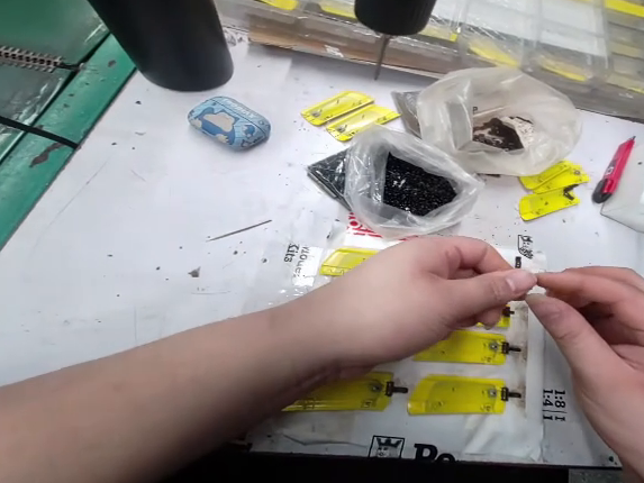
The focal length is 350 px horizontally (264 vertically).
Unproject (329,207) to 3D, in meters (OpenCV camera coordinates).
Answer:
(0.008, -0.040, 0.314)

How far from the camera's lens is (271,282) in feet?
0.980

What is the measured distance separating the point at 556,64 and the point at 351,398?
47.5cm

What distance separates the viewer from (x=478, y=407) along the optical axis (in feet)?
0.909

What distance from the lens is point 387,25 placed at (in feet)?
0.435

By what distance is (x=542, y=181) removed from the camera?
0.320m

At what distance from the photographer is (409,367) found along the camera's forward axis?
285 millimetres

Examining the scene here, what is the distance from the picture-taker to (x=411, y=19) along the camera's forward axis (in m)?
0.129

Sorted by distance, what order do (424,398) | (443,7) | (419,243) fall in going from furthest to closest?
(443,7), (424,398), (419,243)

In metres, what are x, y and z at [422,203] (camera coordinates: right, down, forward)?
(0.092, -0.046, 0.311)

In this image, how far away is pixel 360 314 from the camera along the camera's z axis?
0.178m

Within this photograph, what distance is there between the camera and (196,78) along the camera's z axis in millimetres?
327

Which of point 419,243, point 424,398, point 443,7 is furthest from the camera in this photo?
point 443,7

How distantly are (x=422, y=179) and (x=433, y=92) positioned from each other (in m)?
0.107

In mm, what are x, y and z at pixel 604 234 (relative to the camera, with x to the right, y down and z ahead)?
(289, -6, 317)

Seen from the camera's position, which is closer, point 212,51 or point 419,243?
point 419,243

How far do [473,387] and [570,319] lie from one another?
4.95 inches

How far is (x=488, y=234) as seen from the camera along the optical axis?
12.41 inches

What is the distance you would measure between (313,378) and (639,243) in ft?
1.190

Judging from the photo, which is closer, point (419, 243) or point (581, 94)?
point (419, 243)

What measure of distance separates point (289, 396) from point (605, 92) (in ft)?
1.638

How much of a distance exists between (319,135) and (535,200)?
9.19 inches

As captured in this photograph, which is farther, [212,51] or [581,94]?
[581,94]
